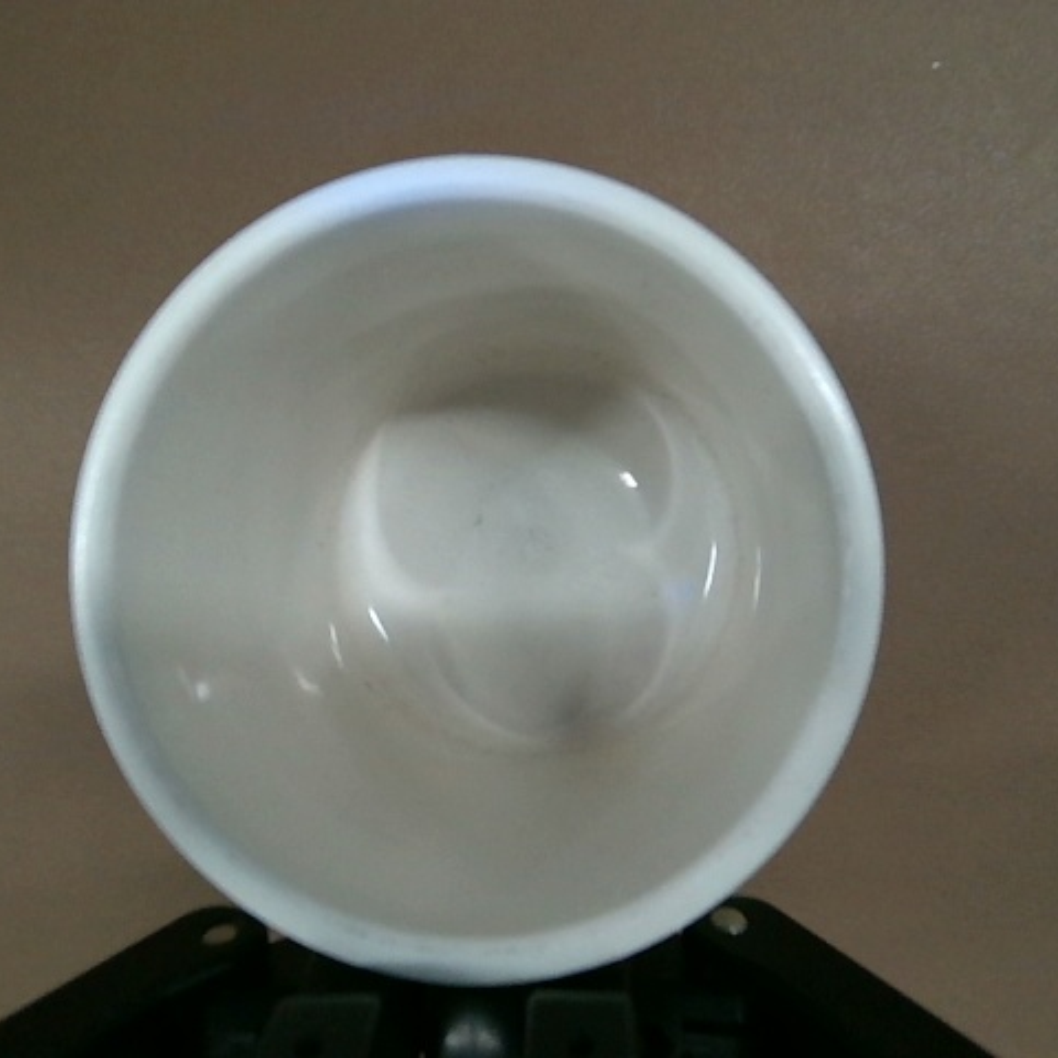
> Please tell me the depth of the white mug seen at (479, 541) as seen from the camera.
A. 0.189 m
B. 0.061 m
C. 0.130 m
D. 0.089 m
A.
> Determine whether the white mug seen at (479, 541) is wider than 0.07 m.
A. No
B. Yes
B.
